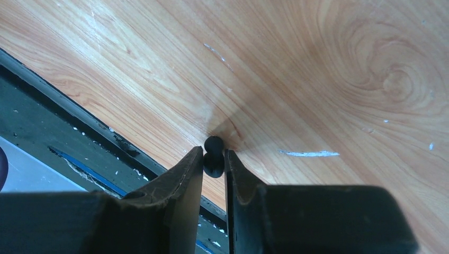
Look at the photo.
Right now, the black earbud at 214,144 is 0.6cm from the gripper tips.
